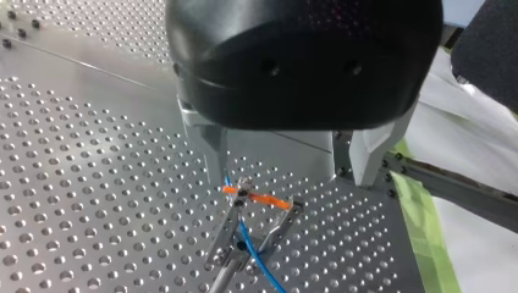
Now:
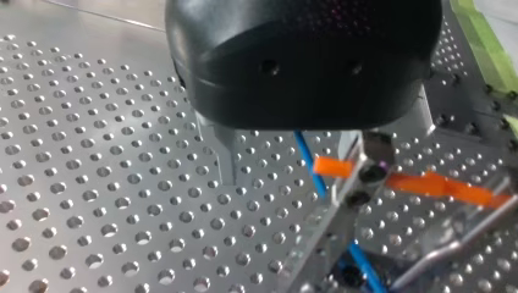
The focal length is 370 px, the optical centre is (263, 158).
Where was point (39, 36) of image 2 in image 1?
[36, 80]
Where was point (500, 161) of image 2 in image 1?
[380, 204]
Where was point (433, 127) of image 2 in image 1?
[334, 176]
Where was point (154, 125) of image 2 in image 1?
[126, 158]
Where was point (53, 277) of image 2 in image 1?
[47, 262]
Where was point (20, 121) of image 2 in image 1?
[21, 148]
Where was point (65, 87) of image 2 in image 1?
[57, 123]
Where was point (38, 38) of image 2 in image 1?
[35, 82]
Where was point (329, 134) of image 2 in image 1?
[258, 175]
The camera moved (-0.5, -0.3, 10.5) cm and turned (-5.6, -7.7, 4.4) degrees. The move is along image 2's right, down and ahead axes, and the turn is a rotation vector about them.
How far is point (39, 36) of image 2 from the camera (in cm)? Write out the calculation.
Same point in image 1: (36, 80)
Lens distortion: small
Without the rotation = (36, 80) rotated by (5.6, 7.7, -4.4) degrees = (89, 63)
Disparity in x = 89 - 39 = 50 px
Pixels from centre = 89 - 263 = -174 px
Depth = (focal length * move right - pixels from centre * move ahead) / disparity = (370 * (-0.5) - (-174) * 10.5) / 50 = (-185 - (-1827)) / 50 = 1642 / 50 = 32.8 cm
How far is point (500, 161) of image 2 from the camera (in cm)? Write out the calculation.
Same point in image 1: (380, 204)
Lens distortion: small
Without the rotation = (380, 204) rotated by (5.6, 7.7, -4.4) degrees = (439, 158)
Disparity in x = 439 - 500 = -61 px
Pixels from centre = 439 - 263 = 176 px
Depth = (focal length * move right - pixels from centre * move ahead) / disparity = (370 * (-0.5) - 176 * 10.5) / (-61) = (-185 - 1848) / (-61) = -2033 / (-61) = 33.3 cm
